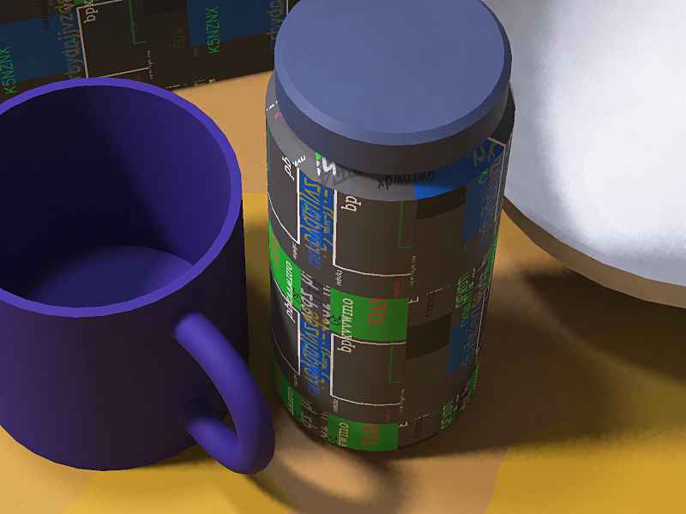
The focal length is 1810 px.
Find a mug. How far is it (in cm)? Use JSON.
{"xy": [114, 236], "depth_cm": 57.3}
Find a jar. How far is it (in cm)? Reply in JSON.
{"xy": [384, 211], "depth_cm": 43.9}
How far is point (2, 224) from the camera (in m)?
0.541
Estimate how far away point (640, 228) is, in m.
0.585
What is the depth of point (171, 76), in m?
0.615
